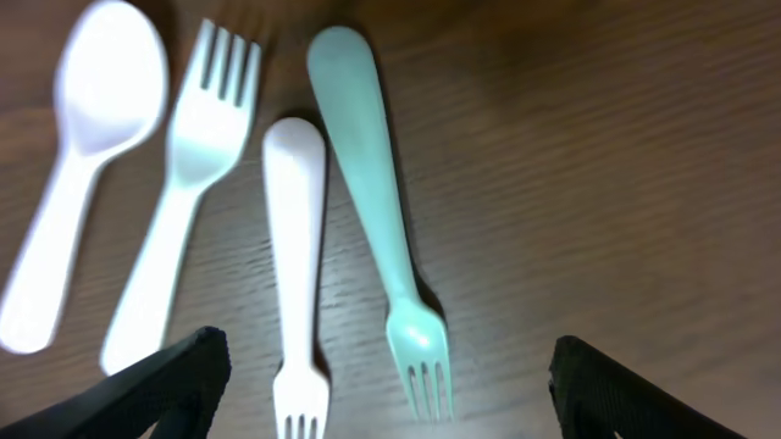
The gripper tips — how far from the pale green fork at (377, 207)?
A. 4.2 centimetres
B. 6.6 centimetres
B. 6.6 centimetres
